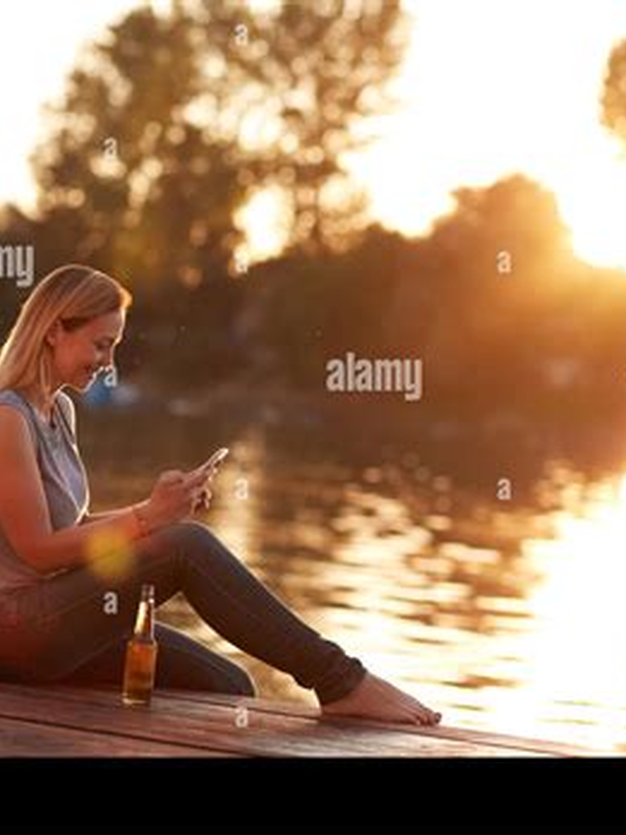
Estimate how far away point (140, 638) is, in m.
7.102
